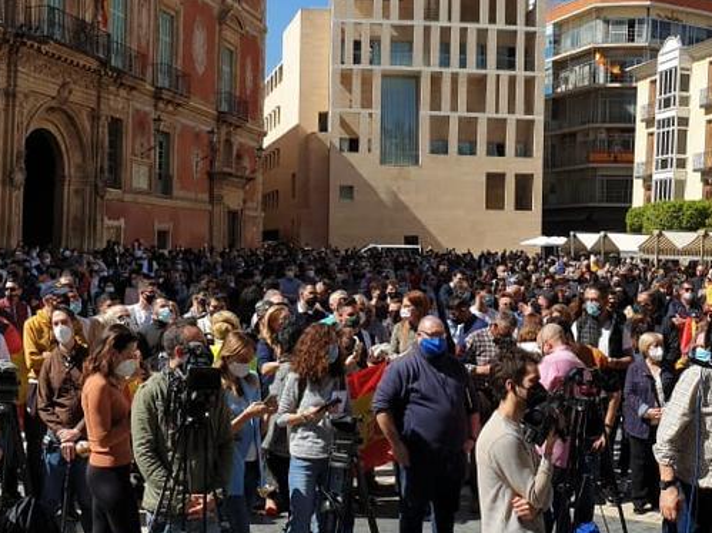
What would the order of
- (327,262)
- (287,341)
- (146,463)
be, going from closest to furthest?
(146,463), (287,341), (327,262)

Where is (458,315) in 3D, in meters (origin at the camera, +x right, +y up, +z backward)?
(1.18, -0.57, -12.14)

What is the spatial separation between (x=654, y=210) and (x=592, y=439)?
4843 cm

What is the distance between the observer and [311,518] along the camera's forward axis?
7.16 m

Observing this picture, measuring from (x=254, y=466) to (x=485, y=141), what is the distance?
180ft

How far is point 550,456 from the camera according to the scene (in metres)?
5.32

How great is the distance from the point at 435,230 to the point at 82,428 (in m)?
54.5

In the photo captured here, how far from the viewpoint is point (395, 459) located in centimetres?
729

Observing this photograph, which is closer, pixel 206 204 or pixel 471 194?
pixel 206 204

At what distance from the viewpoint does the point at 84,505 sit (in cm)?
713

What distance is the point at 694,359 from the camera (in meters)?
5.80

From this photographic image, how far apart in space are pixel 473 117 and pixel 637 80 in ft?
38.7

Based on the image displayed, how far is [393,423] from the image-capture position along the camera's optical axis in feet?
23.4

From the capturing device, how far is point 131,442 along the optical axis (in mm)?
5799

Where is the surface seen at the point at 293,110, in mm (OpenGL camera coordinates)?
(-3989, 9988, -68009)

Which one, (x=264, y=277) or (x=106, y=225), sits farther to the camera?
(x=106, y=225)

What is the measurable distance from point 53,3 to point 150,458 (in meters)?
25.6

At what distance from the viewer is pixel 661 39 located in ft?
230

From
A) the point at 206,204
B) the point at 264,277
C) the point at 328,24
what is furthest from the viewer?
the point at 328,24

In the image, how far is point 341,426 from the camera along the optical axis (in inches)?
229

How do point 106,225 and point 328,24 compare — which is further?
point 328,24

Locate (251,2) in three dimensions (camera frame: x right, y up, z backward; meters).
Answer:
(-4.39, 11.19, -45.05)

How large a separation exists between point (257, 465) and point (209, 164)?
32765mm
